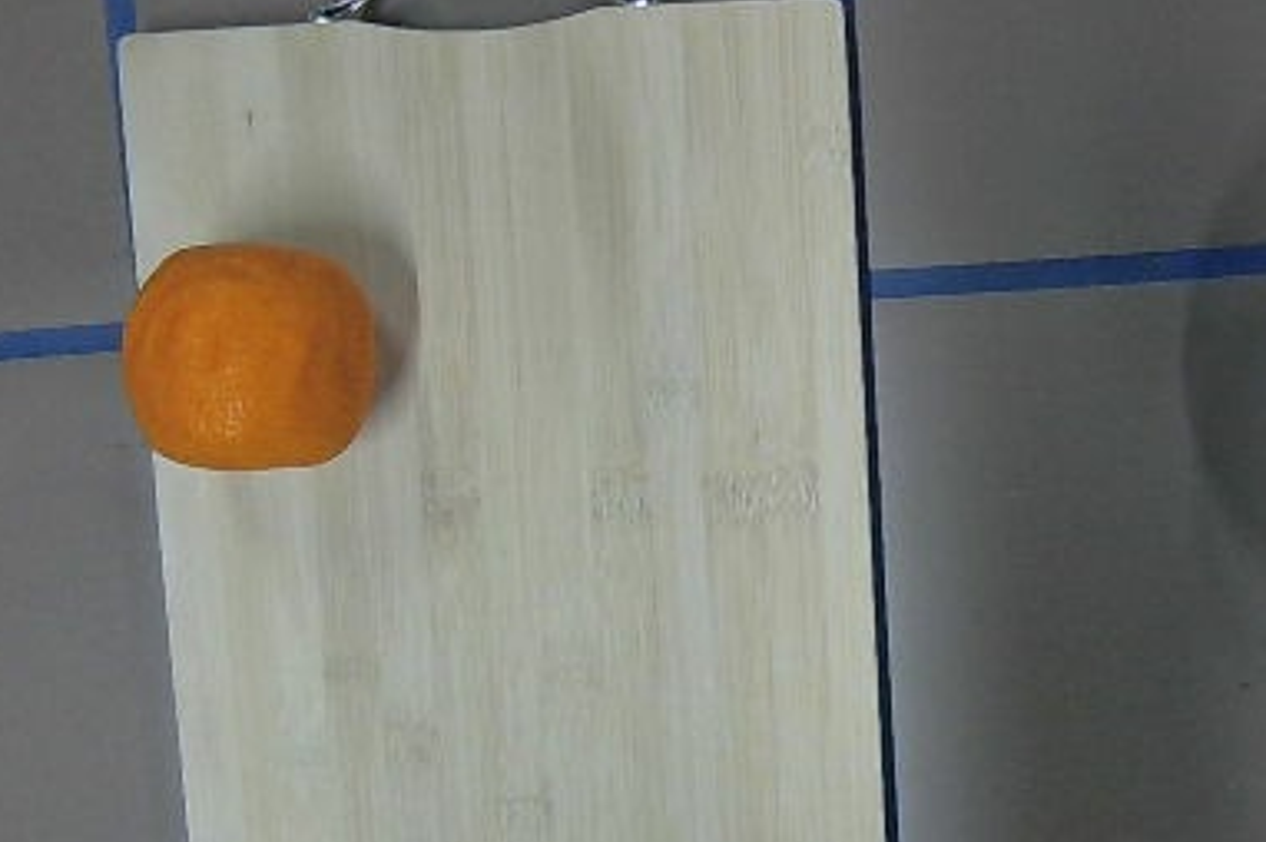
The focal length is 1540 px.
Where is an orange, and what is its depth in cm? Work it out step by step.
Pixel: (246, 353)
Opposite edges: (250, 243), (250, 469)
Size in pixels = 469 - 243 = 226 px
Physical size: about 6.8 cm
Distance = focal length * physical size / size in pixels = 1540 * 6.8 / 226 = 46.3 cm
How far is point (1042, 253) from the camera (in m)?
0.517
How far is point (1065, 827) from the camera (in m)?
0.537
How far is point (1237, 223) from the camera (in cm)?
51.5
